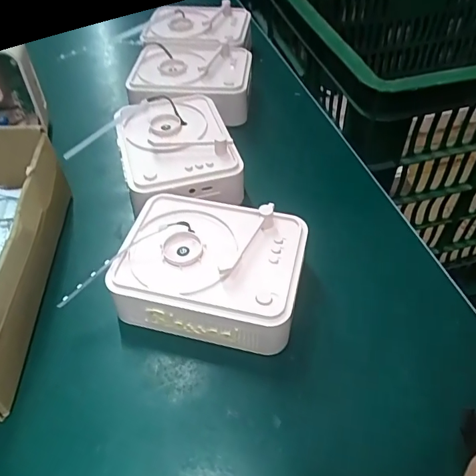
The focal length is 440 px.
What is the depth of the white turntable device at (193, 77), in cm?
48.7
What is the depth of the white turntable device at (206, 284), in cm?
32.0
